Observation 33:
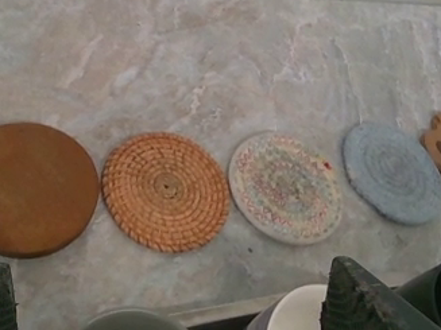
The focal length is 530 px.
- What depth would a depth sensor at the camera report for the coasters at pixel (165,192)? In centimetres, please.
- 43.0 centimetres
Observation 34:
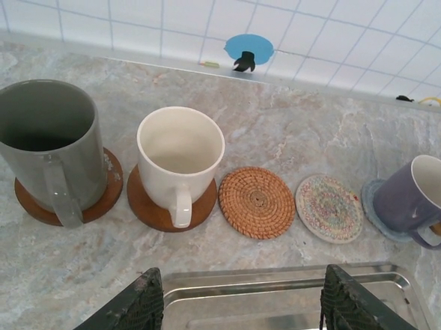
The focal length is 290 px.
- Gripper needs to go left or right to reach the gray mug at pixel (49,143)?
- left
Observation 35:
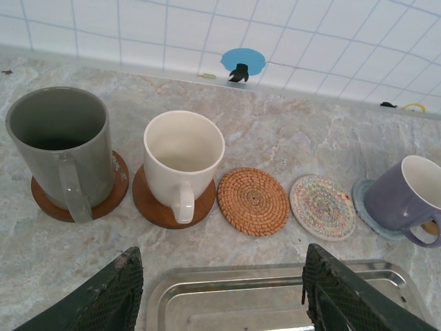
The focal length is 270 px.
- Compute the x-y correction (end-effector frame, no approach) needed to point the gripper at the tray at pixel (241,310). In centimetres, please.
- 2.2 centimetres to the right, then 20.7 centimetres down
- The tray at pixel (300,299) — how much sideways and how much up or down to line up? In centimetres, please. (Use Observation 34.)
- 7.0 centimetres to the right, then 20.9 centimetres down
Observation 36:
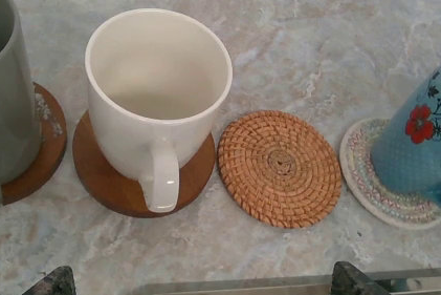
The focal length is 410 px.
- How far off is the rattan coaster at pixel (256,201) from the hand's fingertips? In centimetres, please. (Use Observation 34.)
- 29.7 centimetres
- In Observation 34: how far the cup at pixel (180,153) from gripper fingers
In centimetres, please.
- 25.6 centimetres
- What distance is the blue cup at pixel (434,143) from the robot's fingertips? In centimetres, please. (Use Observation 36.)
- 24.6 centimetres
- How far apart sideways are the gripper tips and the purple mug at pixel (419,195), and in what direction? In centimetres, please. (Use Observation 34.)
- 22.3 centimetres to the right
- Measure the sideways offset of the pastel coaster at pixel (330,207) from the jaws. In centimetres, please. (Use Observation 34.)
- 12.9 centimetres to the right
